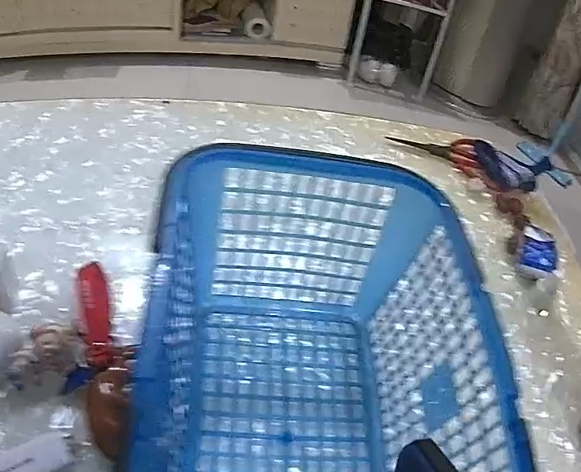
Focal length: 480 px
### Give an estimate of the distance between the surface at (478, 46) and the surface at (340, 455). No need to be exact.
About 6ft.

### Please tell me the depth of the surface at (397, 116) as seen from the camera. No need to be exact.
About 5ft.

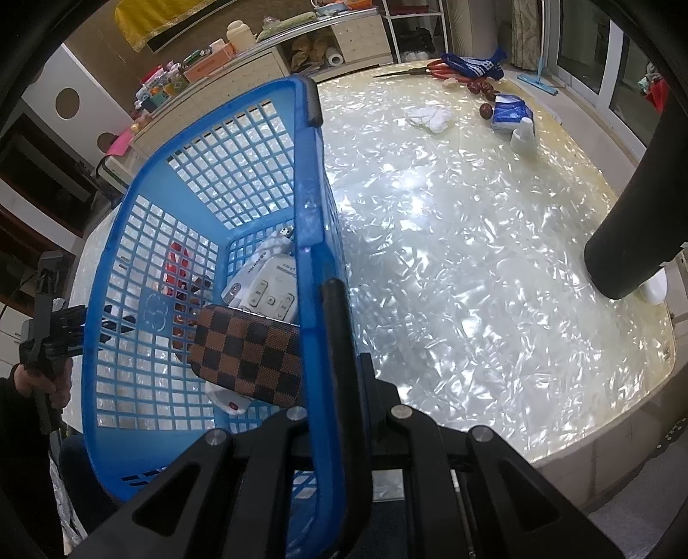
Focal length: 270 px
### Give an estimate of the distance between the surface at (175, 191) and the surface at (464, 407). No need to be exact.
About 1ft.

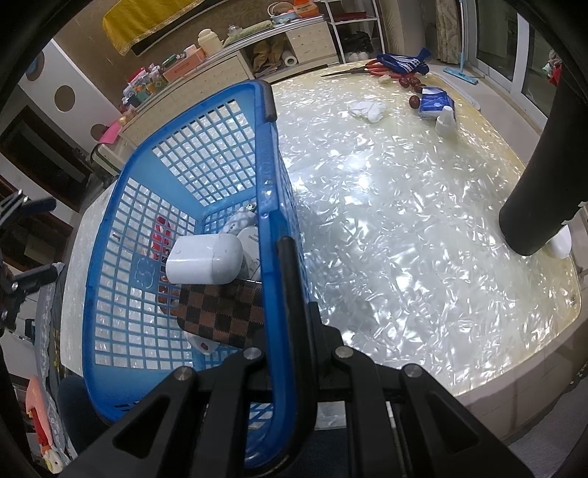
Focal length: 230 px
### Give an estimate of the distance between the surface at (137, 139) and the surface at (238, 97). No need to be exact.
About 6ft.

